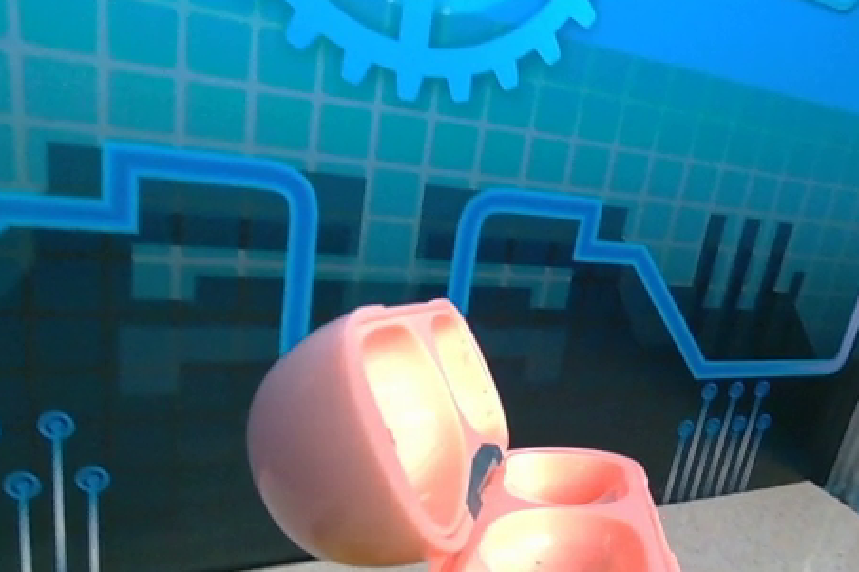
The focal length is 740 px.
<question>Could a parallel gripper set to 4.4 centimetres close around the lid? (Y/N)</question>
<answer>Y</answer>
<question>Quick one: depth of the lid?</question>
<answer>6.1 centimetres</answer>
